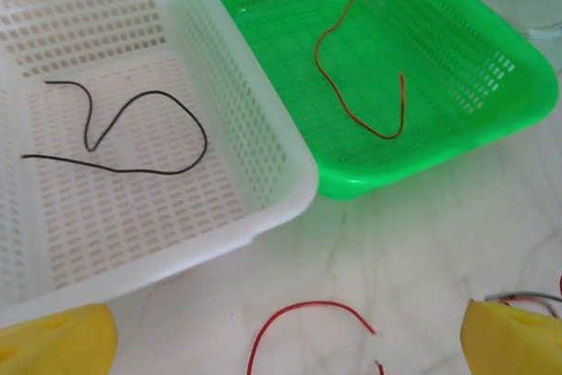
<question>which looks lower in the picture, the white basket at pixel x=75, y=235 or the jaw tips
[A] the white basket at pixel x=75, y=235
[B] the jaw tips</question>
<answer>B</answer>
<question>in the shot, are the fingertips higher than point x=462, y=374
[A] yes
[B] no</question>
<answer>A</answer>
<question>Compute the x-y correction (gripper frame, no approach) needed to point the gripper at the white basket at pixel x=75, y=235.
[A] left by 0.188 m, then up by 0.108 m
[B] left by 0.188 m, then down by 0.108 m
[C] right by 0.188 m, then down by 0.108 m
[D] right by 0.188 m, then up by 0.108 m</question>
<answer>B</answer>
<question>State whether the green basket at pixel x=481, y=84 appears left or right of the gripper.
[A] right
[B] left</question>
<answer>A</answer>
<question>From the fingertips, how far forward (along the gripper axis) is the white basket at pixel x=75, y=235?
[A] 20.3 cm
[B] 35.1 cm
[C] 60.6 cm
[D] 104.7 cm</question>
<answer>A</answer>
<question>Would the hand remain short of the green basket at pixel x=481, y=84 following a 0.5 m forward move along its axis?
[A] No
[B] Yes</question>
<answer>A</answer>
